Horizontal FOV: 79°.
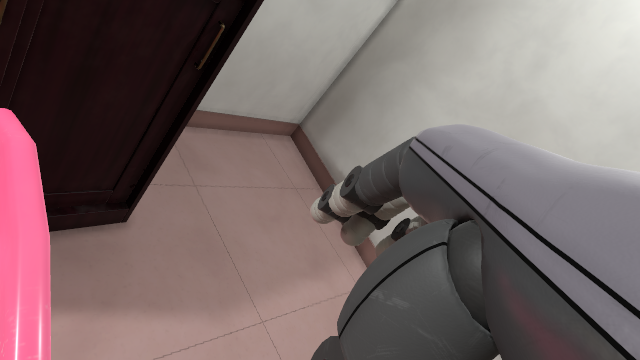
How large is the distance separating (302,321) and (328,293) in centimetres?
22.9

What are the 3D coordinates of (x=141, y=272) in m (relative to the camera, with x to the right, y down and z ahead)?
(-0.529, 0.274, 1.157)

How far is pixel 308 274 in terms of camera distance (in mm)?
1631

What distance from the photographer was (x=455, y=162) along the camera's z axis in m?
0.093

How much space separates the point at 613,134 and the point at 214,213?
146.7cm

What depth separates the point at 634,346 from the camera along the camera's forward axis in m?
0.043

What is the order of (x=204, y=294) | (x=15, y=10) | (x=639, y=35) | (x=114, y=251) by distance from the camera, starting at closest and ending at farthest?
(x=15, y=10), (x=114, y=251), (x=204, y=294), (x=639, y=35)

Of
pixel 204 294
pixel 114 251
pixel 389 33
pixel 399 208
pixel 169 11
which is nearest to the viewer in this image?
pixel 399 208

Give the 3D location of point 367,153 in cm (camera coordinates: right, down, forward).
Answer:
(24.9, -13.9, 204.4)

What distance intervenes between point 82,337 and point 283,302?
662mm

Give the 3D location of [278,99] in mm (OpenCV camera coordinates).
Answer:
(-222, -431, 2092)

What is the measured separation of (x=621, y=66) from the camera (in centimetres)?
135.7

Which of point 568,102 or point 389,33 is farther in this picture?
point 389,33

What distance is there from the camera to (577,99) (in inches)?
56.45

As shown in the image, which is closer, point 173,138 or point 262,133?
point 173,138

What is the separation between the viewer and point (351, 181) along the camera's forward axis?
0.539 feet

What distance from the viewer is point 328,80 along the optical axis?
2233 mm

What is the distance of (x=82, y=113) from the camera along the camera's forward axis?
875 millimetres

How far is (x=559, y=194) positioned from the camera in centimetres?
6.1

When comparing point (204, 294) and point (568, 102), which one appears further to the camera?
point (568, 102)

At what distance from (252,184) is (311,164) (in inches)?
21.58

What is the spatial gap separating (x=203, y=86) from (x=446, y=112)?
3.854 feet

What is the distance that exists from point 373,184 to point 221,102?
1.800m
